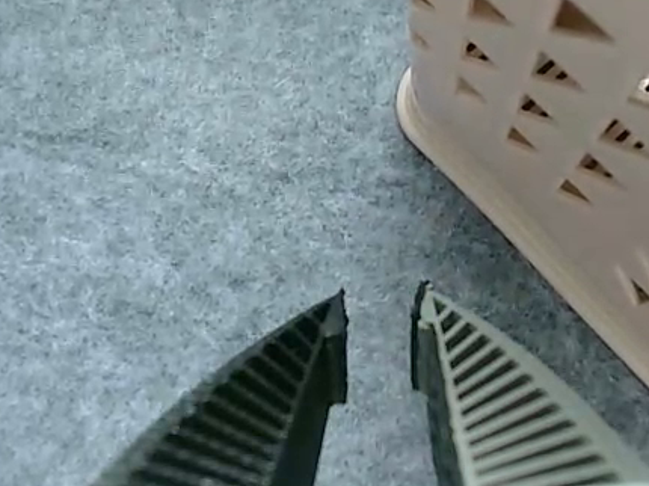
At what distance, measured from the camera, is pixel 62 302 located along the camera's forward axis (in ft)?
0.623

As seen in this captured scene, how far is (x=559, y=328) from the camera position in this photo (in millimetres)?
173

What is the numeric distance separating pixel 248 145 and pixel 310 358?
93 mm

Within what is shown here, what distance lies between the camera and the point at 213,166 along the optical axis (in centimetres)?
19.4

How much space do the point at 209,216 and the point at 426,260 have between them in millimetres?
61

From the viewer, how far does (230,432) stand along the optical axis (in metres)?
0.096

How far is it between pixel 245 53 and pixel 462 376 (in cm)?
13.1

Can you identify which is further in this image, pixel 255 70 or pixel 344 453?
pixel 255 70

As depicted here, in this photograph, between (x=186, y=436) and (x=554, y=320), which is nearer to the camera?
(x=186, y=436)

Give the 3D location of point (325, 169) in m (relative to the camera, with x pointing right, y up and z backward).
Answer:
(0.000, 0.020, -0.190)

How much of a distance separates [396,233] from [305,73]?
0.179 feet

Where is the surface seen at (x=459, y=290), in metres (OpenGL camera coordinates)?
(0.036, -0.013, -0.178)

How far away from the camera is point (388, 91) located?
0.634ft

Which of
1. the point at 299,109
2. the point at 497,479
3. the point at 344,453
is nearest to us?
the point at 497,479

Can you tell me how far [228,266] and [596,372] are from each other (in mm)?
100

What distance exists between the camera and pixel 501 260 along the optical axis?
0.587ft

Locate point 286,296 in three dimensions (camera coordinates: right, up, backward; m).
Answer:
(-0.010, -0.014, -0.183)

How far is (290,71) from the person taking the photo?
0.198 meters

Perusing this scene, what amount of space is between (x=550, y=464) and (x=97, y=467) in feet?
0.428

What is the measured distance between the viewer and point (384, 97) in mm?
193

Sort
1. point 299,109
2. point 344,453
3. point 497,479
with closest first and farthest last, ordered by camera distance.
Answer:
point 497,479
point 344,453
point 299,109

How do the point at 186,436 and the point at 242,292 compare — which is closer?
the point at 186,436

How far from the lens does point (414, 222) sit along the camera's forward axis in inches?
7.23
